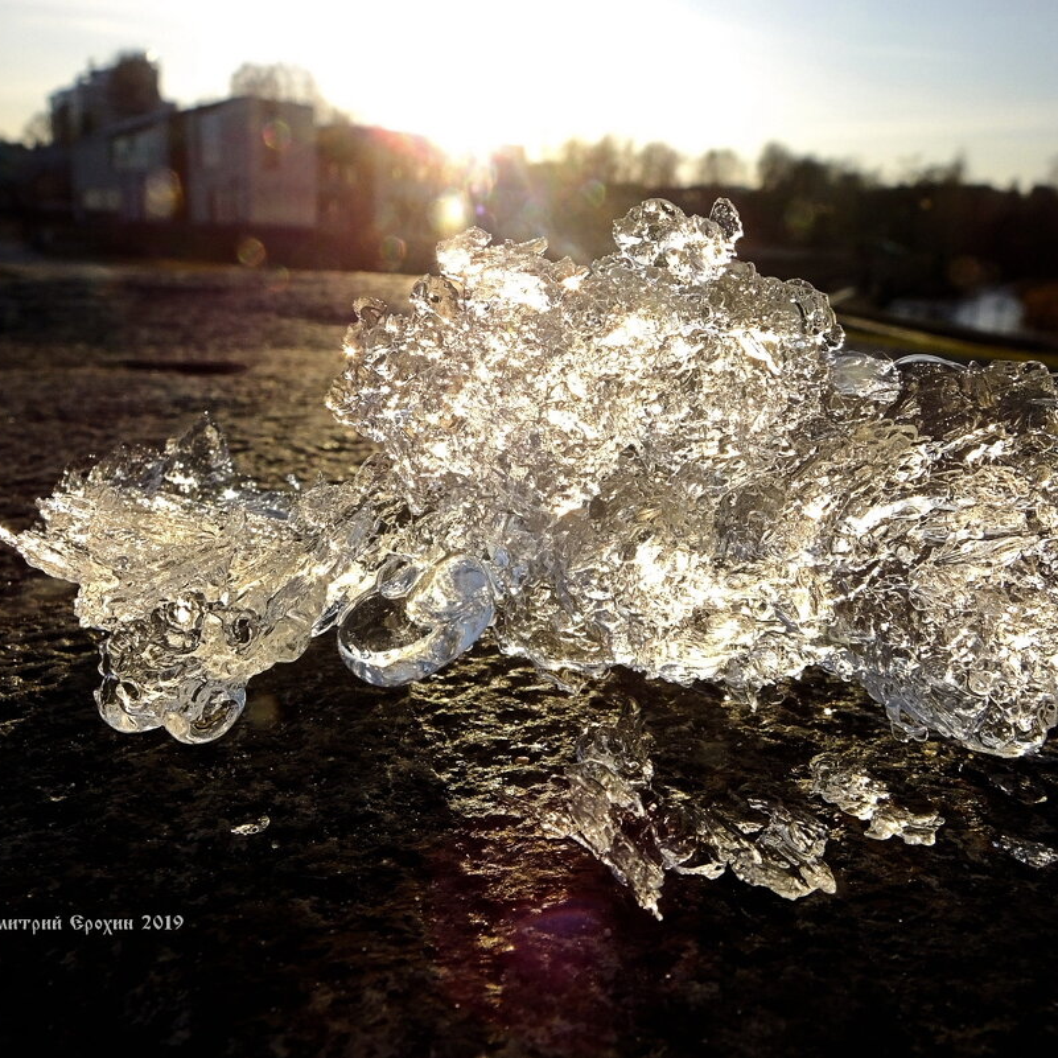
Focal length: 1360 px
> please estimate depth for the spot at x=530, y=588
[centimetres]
12.5 cm.
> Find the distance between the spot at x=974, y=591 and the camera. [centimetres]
I'd estimate 11.6 cm.
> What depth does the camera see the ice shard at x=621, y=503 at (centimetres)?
12.1 cm, roughly.
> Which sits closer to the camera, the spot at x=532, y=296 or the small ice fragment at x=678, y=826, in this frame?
Pretty sure it's the small ice fragment at x=678, y=826.
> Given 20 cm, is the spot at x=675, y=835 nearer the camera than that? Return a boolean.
true
